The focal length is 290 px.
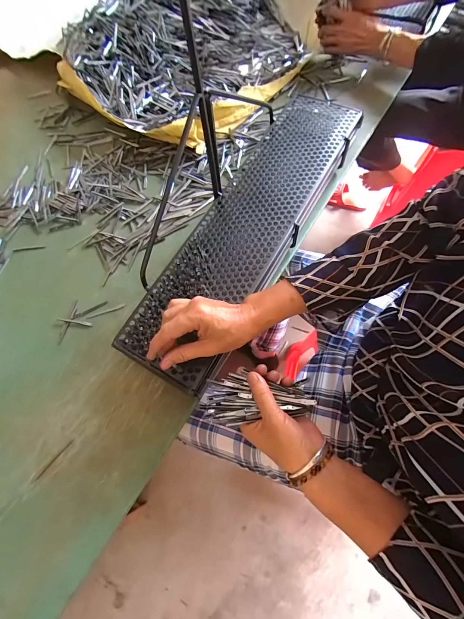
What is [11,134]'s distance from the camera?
0.69m

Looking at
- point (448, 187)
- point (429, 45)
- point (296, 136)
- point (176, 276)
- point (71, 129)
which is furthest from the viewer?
point (71, 129)

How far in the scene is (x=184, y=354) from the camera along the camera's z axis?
33.5 cm

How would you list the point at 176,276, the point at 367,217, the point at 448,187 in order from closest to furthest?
the point at 448,187, the point at 176,276, the point at 367,217

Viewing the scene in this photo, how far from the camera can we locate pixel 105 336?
1.596ft

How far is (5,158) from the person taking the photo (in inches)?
27.00

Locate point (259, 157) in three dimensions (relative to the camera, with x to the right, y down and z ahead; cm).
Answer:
(5.1, -27.8, 52.8)

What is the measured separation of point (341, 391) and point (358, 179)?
1170mm

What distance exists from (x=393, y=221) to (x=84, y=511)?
533mm

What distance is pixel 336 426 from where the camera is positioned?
1.382 feet

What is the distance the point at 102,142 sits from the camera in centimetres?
68.4

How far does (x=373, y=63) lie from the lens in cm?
71.2

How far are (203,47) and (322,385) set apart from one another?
0.87 metres

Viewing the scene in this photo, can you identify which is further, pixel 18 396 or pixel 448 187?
pixel 18 396

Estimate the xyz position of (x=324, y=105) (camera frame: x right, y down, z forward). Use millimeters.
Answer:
(185, -409, 578)

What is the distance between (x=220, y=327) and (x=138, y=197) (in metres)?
0.42

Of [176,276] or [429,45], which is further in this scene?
[429,45]

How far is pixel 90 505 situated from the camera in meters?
0.39

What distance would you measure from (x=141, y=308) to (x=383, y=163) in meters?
1.00

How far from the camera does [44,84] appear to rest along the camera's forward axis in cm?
80.0

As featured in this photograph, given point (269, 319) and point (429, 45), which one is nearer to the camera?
point (269, 319)

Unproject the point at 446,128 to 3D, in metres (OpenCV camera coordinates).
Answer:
(0.554, -0.467, 0.743)

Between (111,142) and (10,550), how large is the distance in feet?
2.54
